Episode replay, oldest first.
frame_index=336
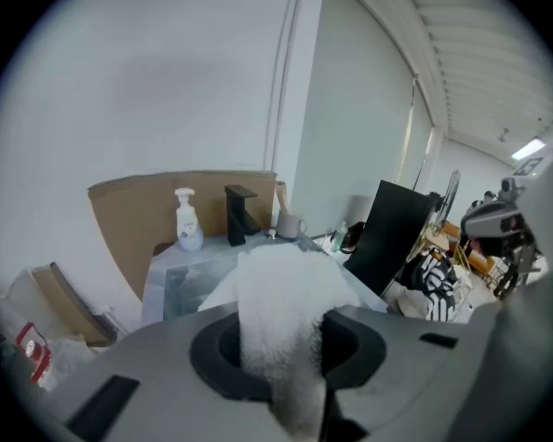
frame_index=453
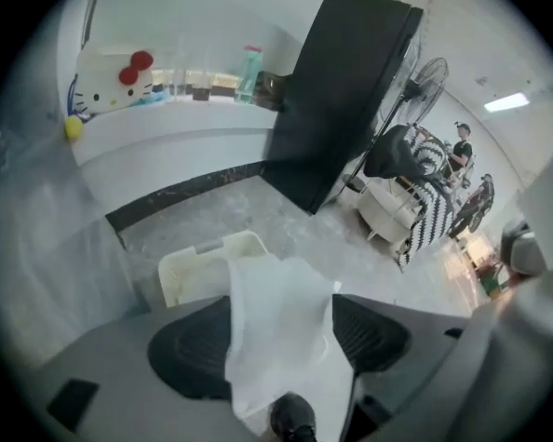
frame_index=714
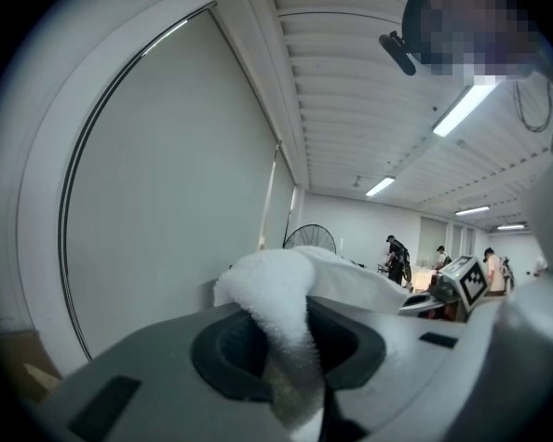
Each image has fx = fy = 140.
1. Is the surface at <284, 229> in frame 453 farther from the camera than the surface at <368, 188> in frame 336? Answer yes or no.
no
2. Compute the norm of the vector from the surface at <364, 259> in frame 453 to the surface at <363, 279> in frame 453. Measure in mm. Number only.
132
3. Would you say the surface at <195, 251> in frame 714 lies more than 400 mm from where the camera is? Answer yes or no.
yes
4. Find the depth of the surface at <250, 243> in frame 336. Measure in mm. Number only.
443
